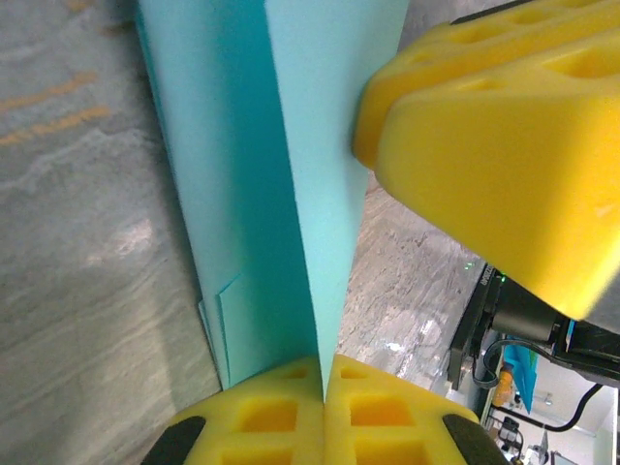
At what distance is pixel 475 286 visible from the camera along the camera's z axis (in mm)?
339

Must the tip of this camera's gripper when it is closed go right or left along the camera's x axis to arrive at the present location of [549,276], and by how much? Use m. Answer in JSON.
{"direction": "right", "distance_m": 0.032}

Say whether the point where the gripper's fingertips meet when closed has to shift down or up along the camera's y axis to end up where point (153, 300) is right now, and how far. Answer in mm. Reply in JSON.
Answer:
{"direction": "up", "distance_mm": 25}

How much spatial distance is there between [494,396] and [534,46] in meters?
0.793

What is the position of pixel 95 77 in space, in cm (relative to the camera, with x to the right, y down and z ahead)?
(-2.4, -1.7, 4.2)

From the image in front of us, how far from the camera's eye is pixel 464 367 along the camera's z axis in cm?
32.8

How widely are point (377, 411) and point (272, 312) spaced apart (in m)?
0.027

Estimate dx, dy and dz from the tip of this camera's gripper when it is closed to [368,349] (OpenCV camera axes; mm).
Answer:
(18, 7, 46)

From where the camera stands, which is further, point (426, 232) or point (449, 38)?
point (426, 232)

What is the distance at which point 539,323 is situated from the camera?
338 millimetres

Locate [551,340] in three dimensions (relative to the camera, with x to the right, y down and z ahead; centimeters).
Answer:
(21.3, 9.6, 33.8)

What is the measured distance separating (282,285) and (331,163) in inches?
0.92

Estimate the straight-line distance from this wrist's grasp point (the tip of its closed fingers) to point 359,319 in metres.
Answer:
0.035

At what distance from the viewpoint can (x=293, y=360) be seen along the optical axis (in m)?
0.082

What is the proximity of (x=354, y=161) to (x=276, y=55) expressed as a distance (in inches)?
1.08

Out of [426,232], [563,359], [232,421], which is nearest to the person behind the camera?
[232,421]

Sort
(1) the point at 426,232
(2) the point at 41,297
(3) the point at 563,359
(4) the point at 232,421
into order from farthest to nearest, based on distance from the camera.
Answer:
(3) the point at 563,359, (1) the point at 426,232, (4) the point at 232,421, (2) the point at 41,297

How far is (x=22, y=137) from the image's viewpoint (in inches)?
1.47

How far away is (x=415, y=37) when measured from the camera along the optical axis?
109mm

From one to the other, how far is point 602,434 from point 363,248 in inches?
173.14

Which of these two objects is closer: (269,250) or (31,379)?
(31,379)

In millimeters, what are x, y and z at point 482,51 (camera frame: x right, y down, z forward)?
(28, -30, 62)

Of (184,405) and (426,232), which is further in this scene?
(426,232)

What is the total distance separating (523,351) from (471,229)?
32.81 inches

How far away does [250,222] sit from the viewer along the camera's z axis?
0.060 metres

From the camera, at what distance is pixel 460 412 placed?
0.208ft

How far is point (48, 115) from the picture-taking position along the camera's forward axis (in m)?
0.039
